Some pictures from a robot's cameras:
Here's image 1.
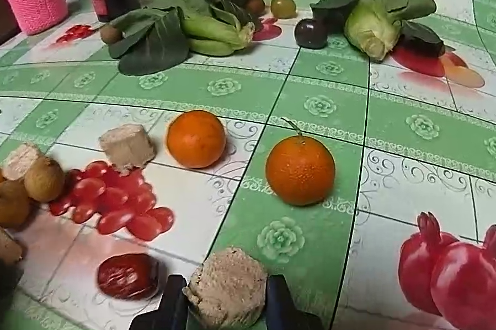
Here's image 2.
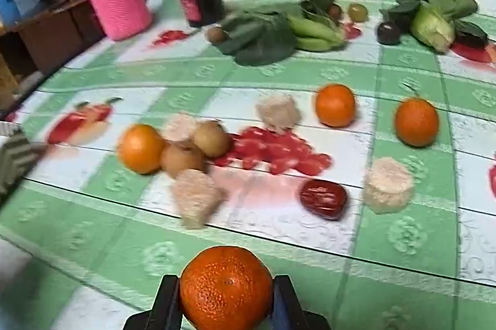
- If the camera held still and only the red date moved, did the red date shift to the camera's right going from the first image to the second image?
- yes
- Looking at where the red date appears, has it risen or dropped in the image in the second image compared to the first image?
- risen
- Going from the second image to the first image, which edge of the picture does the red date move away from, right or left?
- right
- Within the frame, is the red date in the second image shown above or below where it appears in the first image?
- above
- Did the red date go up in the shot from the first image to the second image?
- yes
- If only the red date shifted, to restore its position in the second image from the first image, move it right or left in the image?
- right
